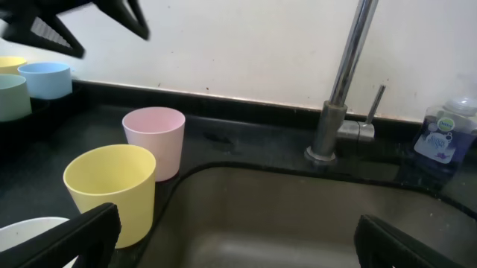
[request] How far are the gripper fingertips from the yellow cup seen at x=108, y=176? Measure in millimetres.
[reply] 210 mm
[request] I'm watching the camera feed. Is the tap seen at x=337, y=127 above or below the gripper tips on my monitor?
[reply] Above
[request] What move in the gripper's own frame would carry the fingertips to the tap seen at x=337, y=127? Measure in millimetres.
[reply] Right: 153 mm, down: 95 mm and forward: 282 mm
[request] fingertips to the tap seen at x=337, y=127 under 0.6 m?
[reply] Yes
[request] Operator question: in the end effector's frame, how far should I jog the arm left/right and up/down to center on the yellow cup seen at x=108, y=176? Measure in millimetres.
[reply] Left: 139 mm and down: 82 mm
